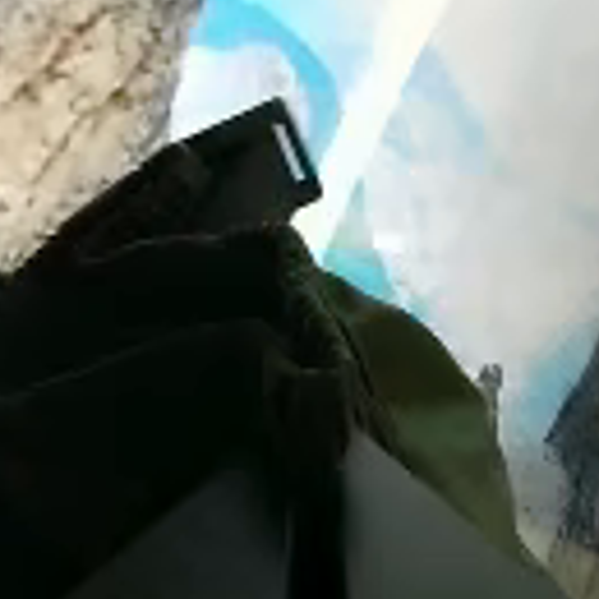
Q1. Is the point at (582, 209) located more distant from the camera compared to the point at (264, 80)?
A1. Yes.

